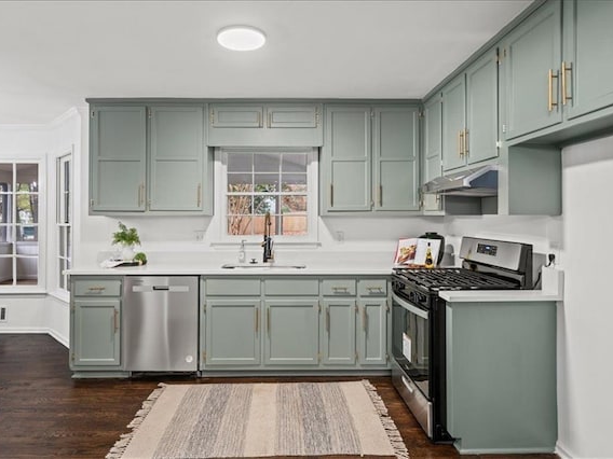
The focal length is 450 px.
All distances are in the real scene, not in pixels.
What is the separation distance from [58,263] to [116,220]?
1.25m

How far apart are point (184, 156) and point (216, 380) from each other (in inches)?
76.9

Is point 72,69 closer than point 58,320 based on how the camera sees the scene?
Yes

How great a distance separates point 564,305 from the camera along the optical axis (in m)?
2.55

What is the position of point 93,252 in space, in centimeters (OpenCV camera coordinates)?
(-206, 22, 429)

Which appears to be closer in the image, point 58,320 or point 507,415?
point 507,415

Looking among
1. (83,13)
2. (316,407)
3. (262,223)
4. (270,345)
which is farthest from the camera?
(262,223)

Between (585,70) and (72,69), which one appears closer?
(585,70)

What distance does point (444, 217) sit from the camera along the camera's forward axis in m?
4.35

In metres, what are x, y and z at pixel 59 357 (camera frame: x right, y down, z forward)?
(-2.35, 1.22, 4.22)

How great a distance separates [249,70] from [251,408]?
243 centimetres

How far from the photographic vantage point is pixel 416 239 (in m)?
4.20

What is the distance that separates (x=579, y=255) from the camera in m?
2.43

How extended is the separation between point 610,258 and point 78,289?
3.69 metres

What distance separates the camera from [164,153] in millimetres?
3974

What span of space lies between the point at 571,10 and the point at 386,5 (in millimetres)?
853

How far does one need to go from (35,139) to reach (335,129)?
11.5 ft

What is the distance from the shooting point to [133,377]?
3.70 metres

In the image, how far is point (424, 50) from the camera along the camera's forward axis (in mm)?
2963

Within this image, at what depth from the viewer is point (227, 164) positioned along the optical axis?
4.33 m

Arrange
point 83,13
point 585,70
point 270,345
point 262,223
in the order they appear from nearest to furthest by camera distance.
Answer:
point 585,70 → point 83,13 → point 270,345 → point 262,223

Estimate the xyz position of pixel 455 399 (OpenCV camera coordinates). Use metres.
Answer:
(0.85, 0.97, 2.59)

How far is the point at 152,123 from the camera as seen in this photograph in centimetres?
397
